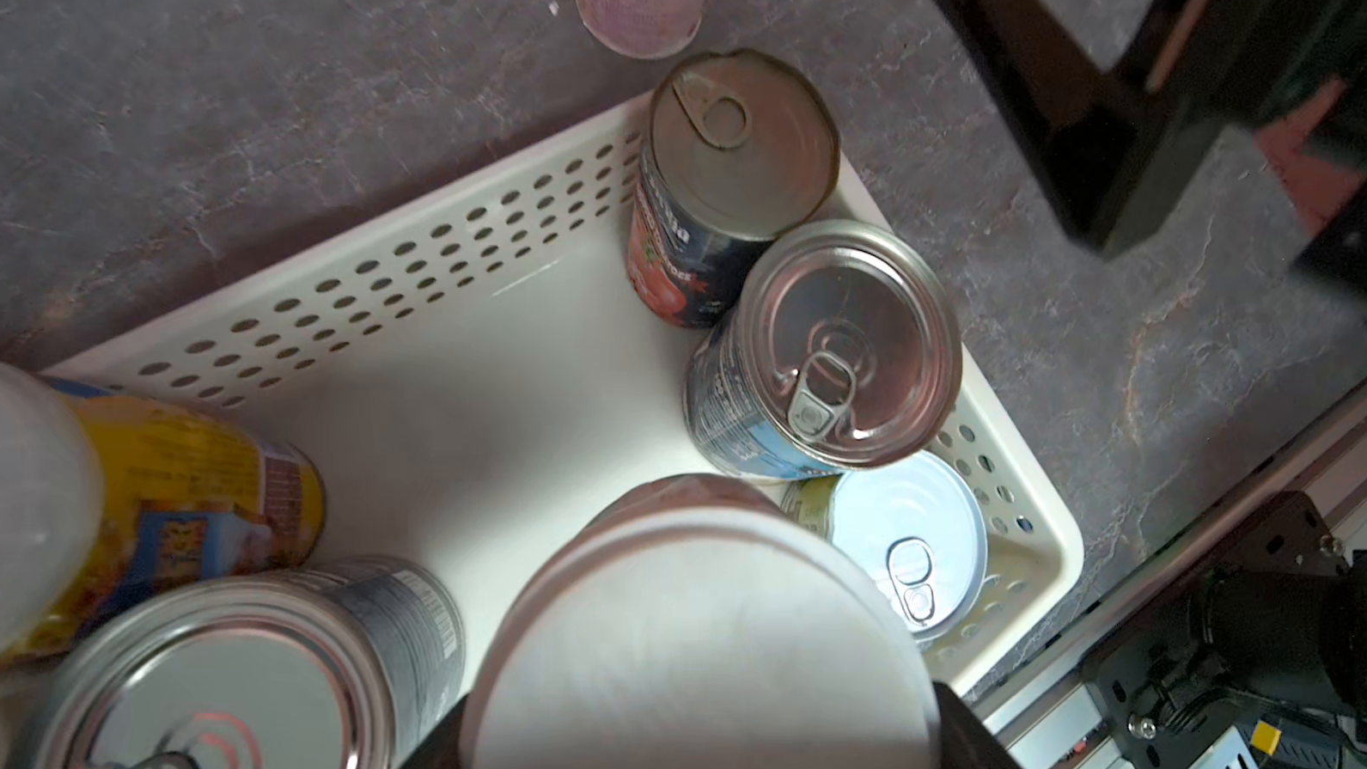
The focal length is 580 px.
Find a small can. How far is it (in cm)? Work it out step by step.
Location: (741, 151)
Opposite edges: (649, 121), (776, 237)
Apparent span = √((776 − 649)² + (237 − 121)²) = 172 px
Real span ≈ 6.1 cm
Depth = focal length × real span ÷ apparent span = 580 × 6.1 ÷ 172 = 20.6 cm
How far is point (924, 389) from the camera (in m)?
0.210
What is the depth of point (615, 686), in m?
0.075
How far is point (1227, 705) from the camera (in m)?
0.307
